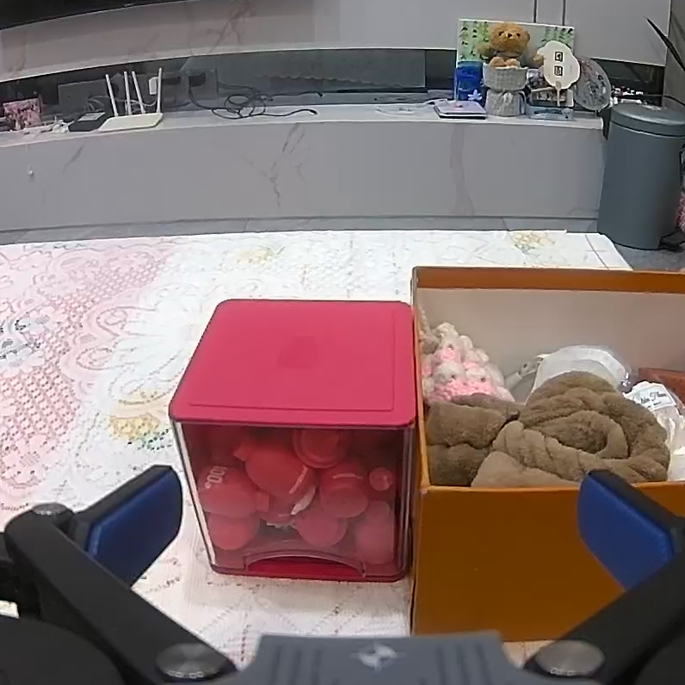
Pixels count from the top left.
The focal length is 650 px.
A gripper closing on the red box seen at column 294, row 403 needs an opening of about 4.4 inches.
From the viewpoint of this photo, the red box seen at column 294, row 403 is 11.3 inches away.
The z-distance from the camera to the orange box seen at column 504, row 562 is 10.2 inches.
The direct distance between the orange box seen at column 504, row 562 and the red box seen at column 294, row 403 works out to 4.6 inches.
